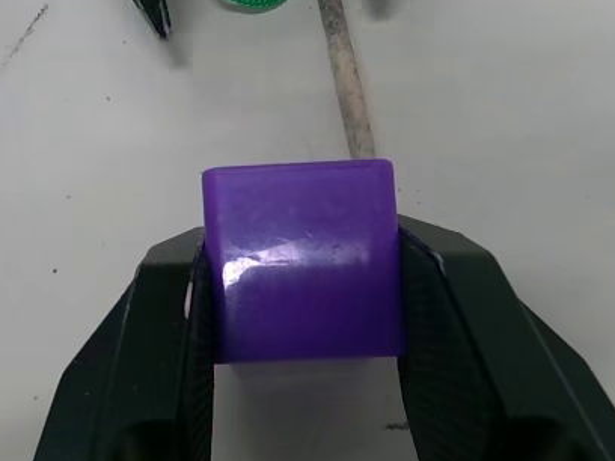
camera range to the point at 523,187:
11.8 centimetres
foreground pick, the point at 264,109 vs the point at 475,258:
The point at 475,258
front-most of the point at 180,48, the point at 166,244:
The point at 166,244
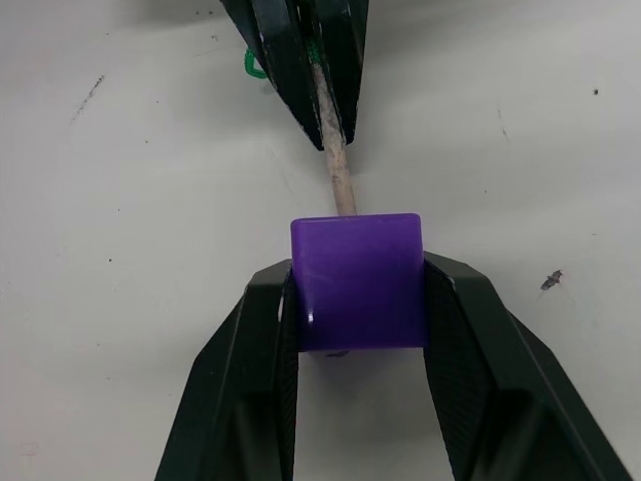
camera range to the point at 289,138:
12.2 centimetres
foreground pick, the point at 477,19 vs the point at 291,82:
The point at 291,82
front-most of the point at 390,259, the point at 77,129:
The point at 390,259
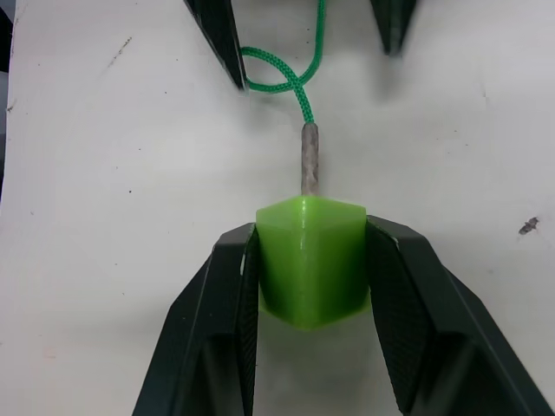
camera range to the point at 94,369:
9.5 centimetres
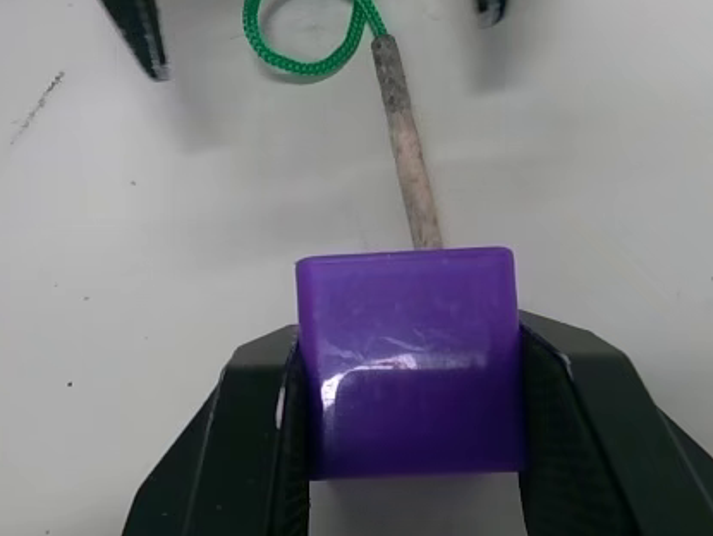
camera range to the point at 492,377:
8.3 centimetres
